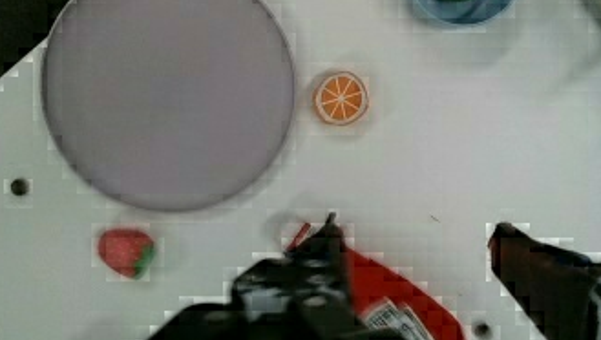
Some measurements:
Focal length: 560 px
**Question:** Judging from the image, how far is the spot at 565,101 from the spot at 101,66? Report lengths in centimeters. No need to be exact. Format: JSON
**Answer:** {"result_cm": 48}

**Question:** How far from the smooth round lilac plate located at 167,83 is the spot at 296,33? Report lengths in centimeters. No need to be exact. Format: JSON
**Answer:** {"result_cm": 14}

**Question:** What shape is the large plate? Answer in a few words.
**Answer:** Round, like a circle

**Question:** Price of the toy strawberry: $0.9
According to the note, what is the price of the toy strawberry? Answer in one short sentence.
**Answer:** The toy strawberry costs $0.9.

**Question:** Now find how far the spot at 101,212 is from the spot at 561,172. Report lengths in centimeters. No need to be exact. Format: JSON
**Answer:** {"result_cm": 48}

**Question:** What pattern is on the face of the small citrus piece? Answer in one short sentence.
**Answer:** It has pale lines spreading from the center that divide it into orange wedges.

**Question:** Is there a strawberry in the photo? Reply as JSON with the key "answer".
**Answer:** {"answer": "yes"}

